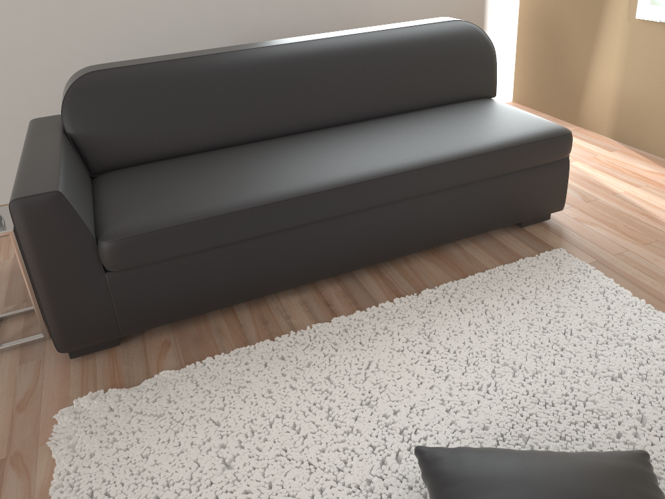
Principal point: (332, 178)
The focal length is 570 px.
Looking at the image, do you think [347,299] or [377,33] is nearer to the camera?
[347,299]

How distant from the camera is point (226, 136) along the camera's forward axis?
248 cm

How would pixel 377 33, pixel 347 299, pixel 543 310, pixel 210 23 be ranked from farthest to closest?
pixel 210 23
pixel 377 33
pixel 347 299
pixel 543 310

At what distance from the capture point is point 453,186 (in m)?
2.33

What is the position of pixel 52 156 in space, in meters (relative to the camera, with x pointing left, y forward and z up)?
(1.00, 2.04, 0.08)

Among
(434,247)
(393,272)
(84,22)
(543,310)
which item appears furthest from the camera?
(84,22)

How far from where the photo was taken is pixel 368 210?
7.36 ft

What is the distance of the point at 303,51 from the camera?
8.72 feet

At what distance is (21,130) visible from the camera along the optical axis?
3.14m

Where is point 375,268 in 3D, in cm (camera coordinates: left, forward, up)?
(-18, 243, -38)

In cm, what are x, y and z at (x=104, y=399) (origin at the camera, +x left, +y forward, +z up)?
(72, 180, -69)

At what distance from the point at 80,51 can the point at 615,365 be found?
291cm

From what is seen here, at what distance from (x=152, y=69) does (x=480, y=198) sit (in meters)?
1.51

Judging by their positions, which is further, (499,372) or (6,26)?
(6,26)

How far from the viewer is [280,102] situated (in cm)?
257

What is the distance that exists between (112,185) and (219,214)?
20.8 inches

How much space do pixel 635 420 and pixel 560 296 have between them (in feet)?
1.88

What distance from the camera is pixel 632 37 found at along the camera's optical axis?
329cm

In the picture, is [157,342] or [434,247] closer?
[157,342]

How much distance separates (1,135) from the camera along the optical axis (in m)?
3.11

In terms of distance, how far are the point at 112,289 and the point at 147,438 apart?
0.52 m

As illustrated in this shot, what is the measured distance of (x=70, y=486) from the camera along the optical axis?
5.03ft

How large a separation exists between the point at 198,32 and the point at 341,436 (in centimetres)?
246
